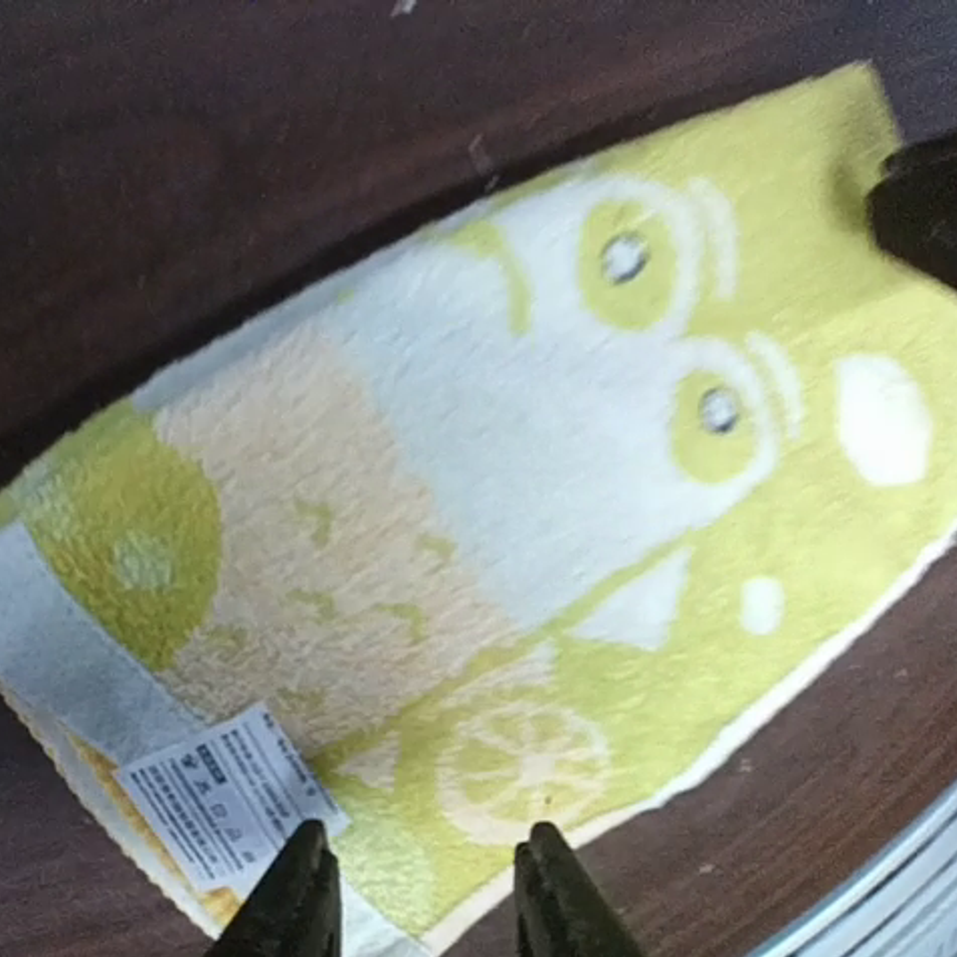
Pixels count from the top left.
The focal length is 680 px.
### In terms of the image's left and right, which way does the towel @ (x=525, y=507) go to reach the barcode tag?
left

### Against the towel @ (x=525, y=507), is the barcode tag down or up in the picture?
down

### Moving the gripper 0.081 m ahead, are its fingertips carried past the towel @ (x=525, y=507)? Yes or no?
Yes.

